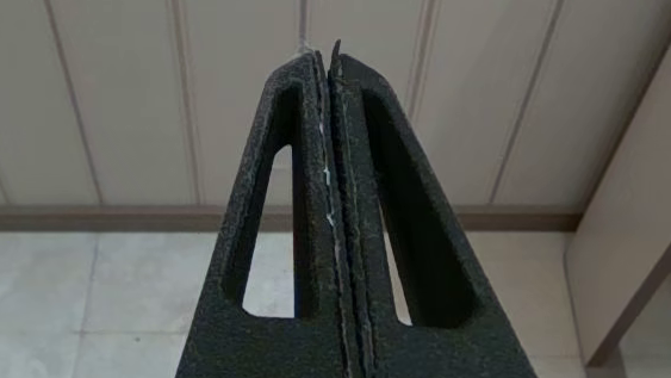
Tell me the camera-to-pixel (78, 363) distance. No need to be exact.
Depth: 89 cm.
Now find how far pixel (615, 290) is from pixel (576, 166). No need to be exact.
Straight line: 16 cm.
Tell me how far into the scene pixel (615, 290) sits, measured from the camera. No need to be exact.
Looks like 88 cm.
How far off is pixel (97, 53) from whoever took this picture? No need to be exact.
I'd say 77 cm.
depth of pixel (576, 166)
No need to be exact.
Around 96 cm.
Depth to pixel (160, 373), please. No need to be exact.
Pixel (160, 373) sits about 92 cm away.
